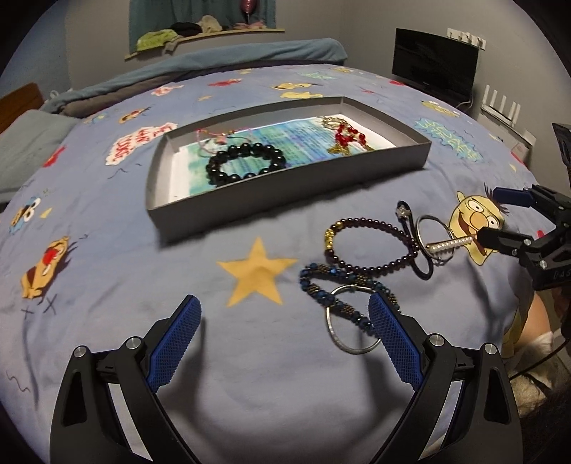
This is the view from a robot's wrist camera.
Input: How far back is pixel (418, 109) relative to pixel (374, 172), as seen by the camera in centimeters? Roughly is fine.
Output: 23 centimeters.
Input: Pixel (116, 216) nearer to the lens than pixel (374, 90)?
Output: Yep.
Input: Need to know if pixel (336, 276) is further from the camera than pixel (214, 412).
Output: Yep.
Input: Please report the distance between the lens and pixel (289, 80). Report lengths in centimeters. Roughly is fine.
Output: 59 centimeters.
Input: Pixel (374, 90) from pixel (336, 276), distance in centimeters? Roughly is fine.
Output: 65 centimeters.
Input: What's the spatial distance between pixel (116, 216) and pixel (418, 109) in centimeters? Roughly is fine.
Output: 65 centimeters.
